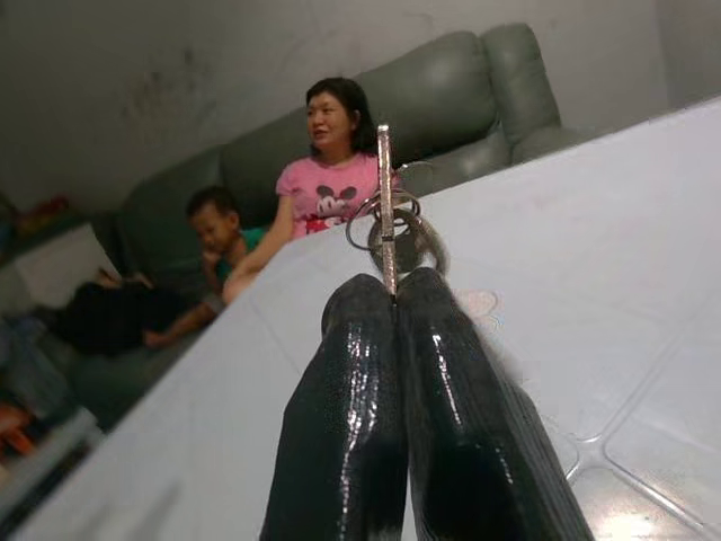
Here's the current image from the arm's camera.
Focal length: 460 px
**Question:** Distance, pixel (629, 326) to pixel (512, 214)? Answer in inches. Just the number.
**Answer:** 10.1

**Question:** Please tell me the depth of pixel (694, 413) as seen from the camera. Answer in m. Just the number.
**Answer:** 0.226

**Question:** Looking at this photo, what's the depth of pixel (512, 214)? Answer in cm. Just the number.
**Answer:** 53.3

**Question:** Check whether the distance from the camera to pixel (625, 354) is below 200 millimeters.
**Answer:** no

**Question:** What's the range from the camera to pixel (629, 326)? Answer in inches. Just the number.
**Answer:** 11.7

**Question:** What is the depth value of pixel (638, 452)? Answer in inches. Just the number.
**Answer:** 8.7

